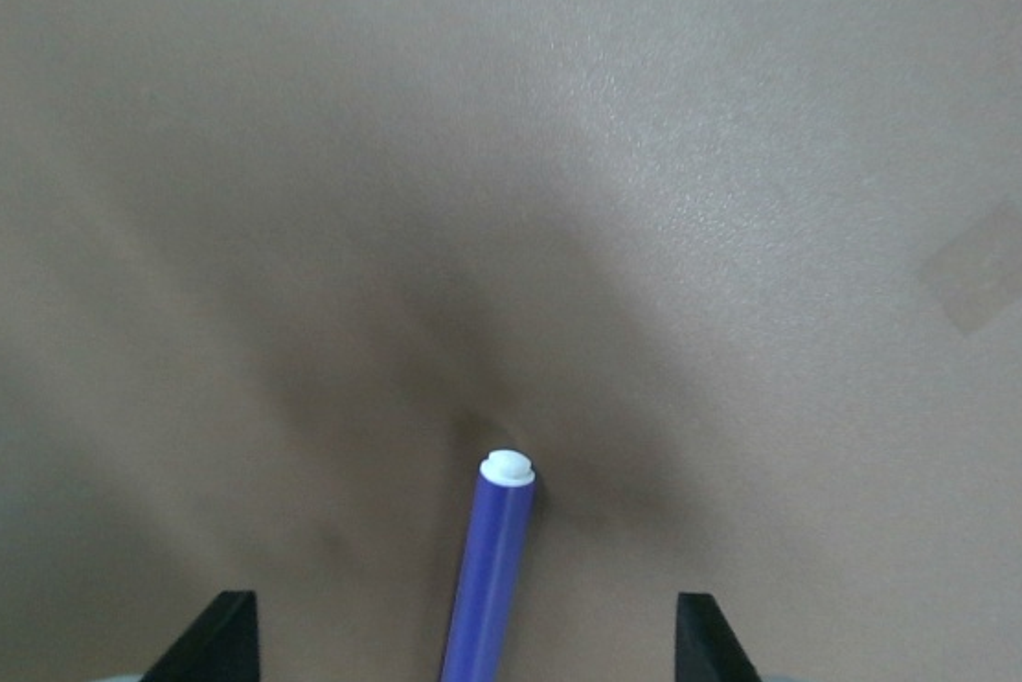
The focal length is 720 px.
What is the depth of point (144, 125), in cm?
18.7
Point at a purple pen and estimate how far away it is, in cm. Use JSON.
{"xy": [480, 618], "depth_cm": 19.8}
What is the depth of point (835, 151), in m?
0.175
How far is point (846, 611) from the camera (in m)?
0.199
